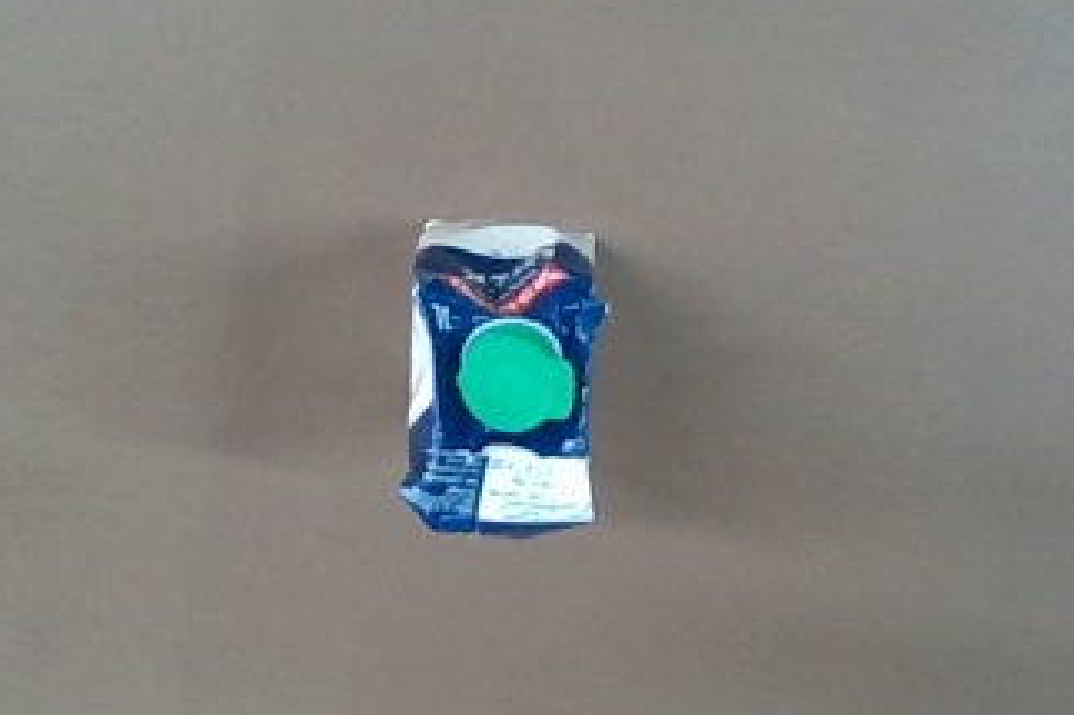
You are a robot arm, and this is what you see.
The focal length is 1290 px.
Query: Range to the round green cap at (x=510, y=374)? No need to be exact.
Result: Relative to the camera, the round green cap at (x=510, y=374) sits at a depth of 0.39 m.
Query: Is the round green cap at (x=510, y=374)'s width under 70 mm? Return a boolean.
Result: true
